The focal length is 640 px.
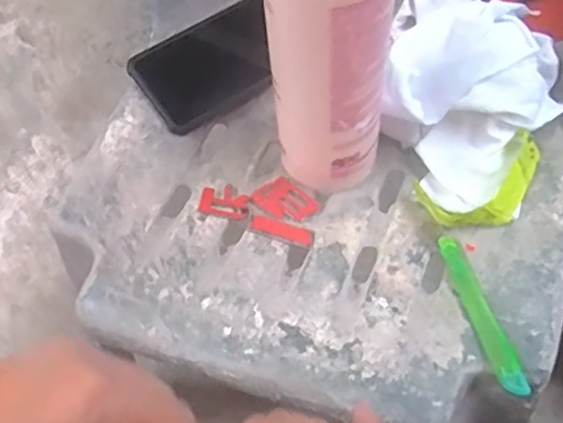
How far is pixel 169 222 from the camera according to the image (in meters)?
0.495

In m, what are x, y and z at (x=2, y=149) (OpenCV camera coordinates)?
(-0.443, -0.098, 1.012)

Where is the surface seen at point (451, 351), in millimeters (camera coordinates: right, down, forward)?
(110, 91, 421)

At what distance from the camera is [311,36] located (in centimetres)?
38.2

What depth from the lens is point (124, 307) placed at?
17.68 inches

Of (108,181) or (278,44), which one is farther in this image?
(108,181)

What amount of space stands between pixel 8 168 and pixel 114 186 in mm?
577

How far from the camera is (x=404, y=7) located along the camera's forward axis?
0.523m

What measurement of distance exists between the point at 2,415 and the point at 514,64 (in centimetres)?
41.2

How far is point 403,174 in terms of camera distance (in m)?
0.528

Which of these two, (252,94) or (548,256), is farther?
(252,94)

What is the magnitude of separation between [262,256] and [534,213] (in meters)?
0.201

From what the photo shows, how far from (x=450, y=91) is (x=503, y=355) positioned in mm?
199

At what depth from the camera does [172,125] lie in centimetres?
54.1

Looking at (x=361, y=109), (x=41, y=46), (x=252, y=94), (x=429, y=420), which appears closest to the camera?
(x=429, y=420)

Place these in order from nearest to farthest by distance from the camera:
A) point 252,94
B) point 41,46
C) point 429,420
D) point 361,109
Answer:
point 429,420 → point 361,109 → point 252,94 → point 41,46

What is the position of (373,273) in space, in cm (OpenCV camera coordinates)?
(6.7, 4.5, 47.0)

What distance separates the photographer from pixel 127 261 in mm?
468

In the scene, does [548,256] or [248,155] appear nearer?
[548,256]

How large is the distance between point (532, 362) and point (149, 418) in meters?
0.266

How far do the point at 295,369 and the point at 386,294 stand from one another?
0.283 feet

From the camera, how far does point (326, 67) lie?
39.6 centimetres

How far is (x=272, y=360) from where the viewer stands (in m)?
0.429
